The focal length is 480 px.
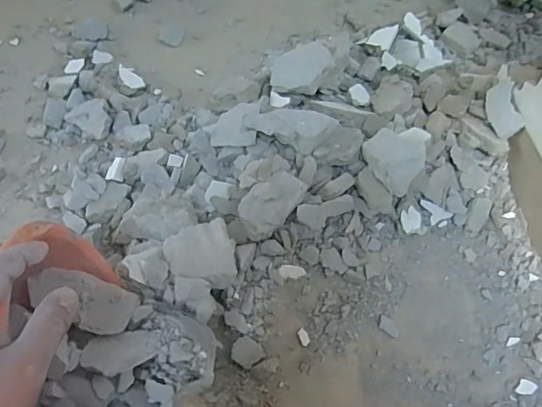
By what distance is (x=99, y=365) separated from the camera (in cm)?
44.4

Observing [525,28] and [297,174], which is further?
[525,28]

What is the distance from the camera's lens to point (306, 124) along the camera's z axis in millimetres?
613

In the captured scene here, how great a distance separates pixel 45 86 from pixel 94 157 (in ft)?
0.561

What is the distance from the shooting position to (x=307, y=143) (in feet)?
2.022

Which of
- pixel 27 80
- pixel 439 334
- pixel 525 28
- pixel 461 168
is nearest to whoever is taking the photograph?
pixel 439 334

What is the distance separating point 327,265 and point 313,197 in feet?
0.291

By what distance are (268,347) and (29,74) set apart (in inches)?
23.07

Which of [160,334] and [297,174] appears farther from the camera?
[297,174]

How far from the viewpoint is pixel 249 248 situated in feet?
1.924

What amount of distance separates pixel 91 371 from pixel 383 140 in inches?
16.69

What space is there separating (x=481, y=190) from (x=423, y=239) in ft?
0.376

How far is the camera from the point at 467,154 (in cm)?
62.4

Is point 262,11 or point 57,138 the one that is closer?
point 57,138

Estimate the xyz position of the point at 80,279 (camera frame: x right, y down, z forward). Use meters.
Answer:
(-0.184, 0.073, 0.461)

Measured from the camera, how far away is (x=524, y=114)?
1.986 feet

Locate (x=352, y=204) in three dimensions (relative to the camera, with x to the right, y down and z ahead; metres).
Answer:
(0.106, 0.001, 0.621)

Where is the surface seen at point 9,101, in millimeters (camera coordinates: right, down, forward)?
(-408, -160, 747)

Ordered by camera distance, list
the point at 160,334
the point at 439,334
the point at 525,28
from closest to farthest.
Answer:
1. the point at 160,334
2. the point at 439,334
3. the point at 525,28

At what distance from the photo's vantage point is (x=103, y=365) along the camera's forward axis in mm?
443

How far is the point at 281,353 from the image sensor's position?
0.548 metres

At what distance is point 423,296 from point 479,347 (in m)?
0.082

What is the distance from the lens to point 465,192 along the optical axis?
657 mm
